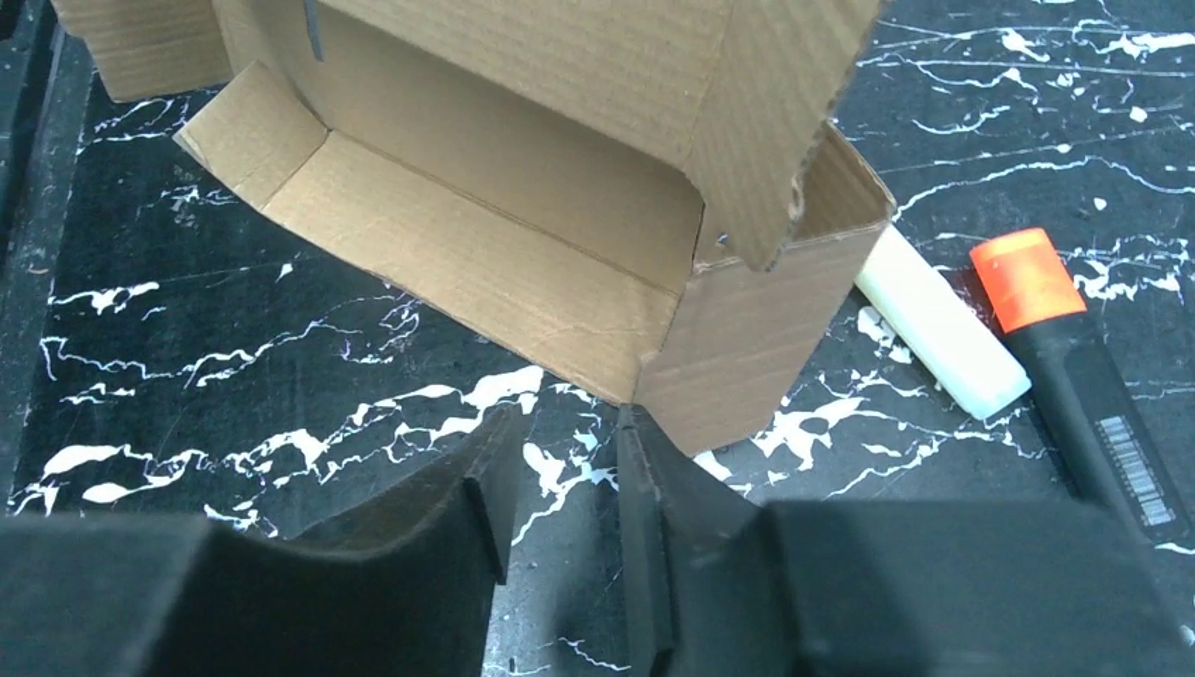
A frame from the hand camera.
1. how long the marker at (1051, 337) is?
about 10.4 cm
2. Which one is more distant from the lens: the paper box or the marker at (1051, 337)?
the paper box
